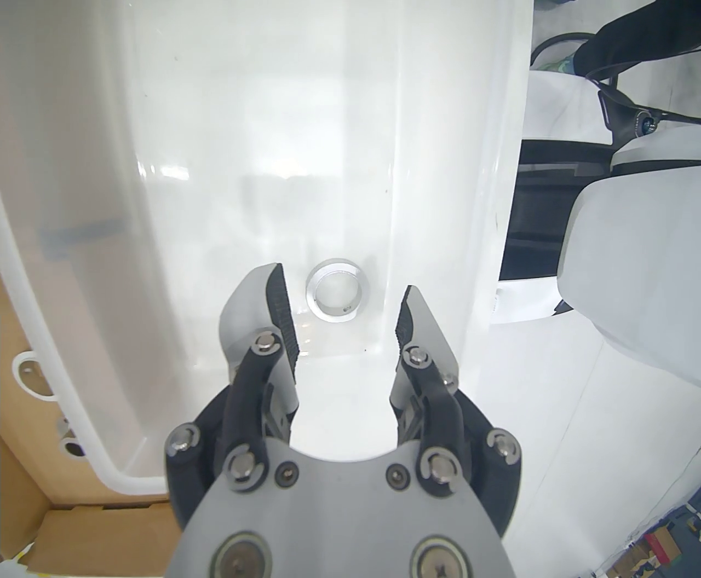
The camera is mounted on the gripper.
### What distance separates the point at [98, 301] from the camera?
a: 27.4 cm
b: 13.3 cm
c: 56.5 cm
b

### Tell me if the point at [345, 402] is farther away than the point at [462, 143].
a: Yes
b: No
a

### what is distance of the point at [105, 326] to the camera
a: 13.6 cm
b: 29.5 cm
a

